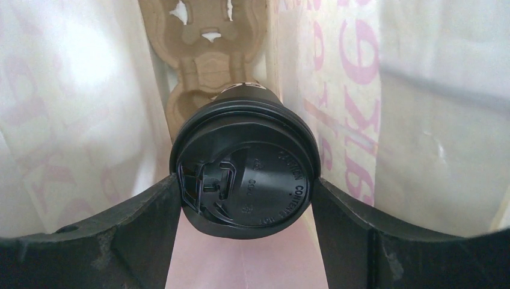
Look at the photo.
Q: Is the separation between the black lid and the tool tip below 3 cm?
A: Yes.
